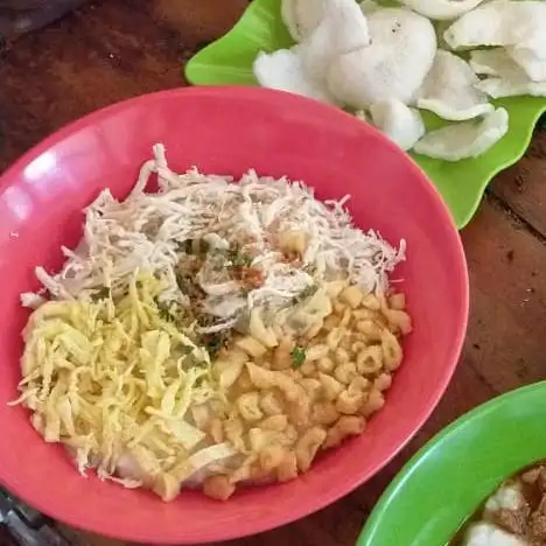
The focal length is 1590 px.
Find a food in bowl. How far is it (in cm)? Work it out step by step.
Pixel: (210, 334)
Edges: (21, 383), (399, 292)
Size in the image = √((399 − 21)² + (383 − 292)²) = 389 px
Real size ≈ 15.0 cm
Depth = focal length × real size / size in the image = 1590 × 15.0 / 389 = 61.3 cm
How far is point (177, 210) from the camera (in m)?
0.644
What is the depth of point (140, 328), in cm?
61.5
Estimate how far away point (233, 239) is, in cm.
63.1
